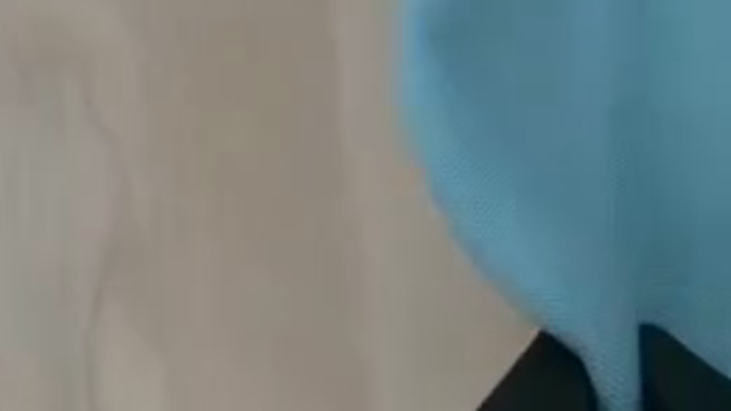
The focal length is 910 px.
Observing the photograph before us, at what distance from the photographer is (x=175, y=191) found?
0.213 metres

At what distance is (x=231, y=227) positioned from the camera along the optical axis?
209 millimetres

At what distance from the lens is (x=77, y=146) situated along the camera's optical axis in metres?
0.220

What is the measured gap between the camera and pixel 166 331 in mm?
213

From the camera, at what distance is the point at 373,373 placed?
0.200m

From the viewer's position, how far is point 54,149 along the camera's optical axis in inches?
8.72

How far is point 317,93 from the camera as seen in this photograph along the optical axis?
204mm

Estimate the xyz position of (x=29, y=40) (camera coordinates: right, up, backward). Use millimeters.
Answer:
(-75, 38, -223)

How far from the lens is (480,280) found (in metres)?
0.194

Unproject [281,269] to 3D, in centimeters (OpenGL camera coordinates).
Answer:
(-1.7, -1.4, -20.6)

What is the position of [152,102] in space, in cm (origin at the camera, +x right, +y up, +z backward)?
(-4.6, 2.3, -21.5)

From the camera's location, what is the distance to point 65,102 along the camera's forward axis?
22.1cm

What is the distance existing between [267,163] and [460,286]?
5.1cm

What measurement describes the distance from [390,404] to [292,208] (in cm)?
4.8

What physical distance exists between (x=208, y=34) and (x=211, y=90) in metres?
0.013
